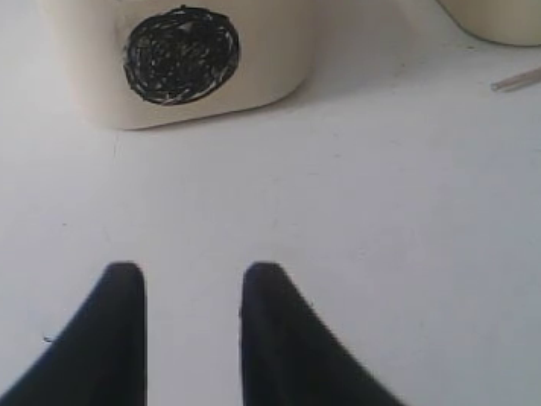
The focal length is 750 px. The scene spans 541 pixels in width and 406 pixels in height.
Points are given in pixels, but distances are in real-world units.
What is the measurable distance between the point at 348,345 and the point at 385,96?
39.5 centimetres

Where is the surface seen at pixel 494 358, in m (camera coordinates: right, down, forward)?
(0.088, 0.061, 0.324)

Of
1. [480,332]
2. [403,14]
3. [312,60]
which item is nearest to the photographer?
[480,332]

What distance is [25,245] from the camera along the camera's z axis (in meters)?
0.393

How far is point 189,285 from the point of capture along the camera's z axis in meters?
0.365

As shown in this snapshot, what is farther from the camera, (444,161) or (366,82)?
(366,82)

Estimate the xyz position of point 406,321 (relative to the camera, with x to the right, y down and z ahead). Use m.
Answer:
(0.058, 0.050, 0.341)

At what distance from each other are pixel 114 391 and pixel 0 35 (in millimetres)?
538

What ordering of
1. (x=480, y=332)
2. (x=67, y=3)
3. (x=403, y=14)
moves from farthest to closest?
(x=403, y=14) → (x=67, y=3) → (x=480, y=332)

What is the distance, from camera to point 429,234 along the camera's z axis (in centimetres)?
38.1

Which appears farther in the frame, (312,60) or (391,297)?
(312,60)

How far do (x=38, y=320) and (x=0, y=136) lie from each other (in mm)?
172

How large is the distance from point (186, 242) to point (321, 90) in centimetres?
15.5

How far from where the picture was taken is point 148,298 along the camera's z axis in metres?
0.359

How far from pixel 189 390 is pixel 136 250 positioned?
0.092 metres

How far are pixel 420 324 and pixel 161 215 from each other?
0.477ft

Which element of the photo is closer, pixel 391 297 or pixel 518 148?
pixel 391 297

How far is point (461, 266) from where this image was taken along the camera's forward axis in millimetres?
364

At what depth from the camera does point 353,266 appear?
36.8 cm

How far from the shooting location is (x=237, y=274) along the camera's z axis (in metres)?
0.369

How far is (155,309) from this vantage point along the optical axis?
0.354 m

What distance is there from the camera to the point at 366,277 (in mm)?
362

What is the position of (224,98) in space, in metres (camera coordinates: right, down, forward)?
(-0.028, -0.064, 0.456)
